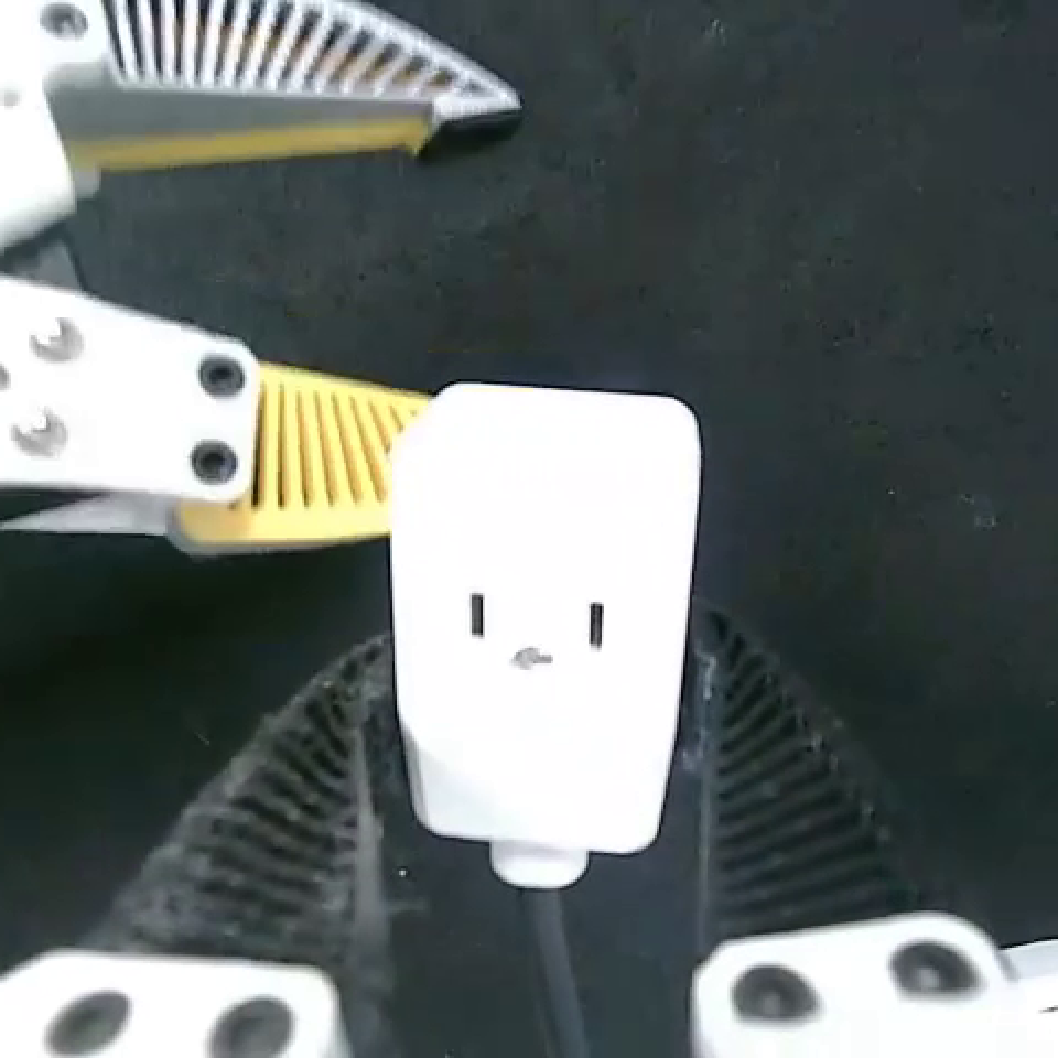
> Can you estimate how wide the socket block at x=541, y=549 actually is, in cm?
3.3 centimeters
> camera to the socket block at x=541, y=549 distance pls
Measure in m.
0.109 meters
